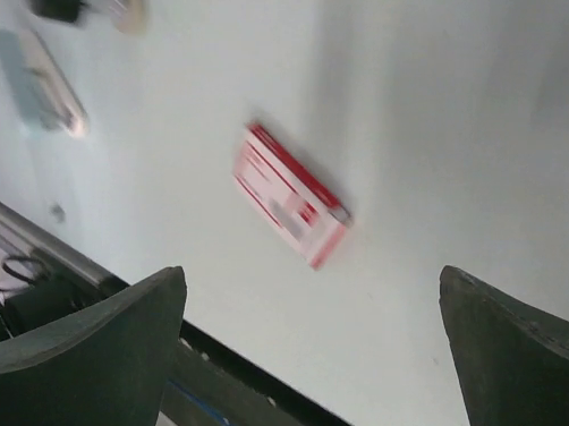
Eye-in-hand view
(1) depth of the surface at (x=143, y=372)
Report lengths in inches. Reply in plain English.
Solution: The estimated depth of the surface at (x=143, y=372) from the camera is 4.5 inches.
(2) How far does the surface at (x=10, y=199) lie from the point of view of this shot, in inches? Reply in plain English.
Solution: The camera is separated from the surface at (x=10, y=199) by 24.0 inches.
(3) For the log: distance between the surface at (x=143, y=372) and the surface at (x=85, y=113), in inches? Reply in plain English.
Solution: The surface at (x=143, y=372) and the surface at (x=85, y=113) are 12.9 inches apart.
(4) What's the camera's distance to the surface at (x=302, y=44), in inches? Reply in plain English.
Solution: The camera's distance to the surface at (x=302, y=44) comes out to 8.4 inches.
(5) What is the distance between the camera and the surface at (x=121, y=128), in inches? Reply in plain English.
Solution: From the viewpoint of this photo, the surface at (x=121, y=128) is 13.9 inches away.
